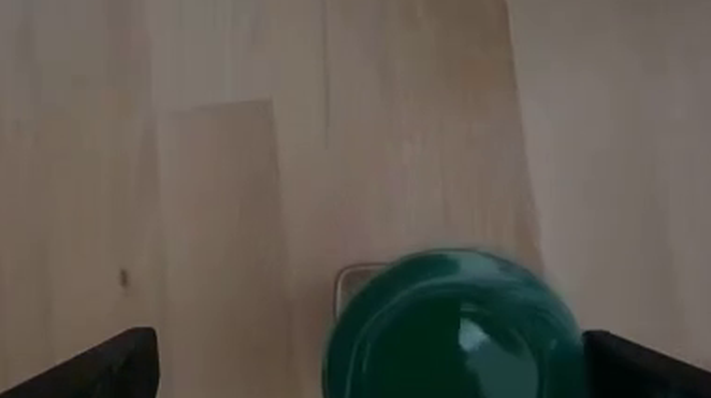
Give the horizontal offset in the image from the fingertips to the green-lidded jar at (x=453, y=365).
right by 0.5 inches
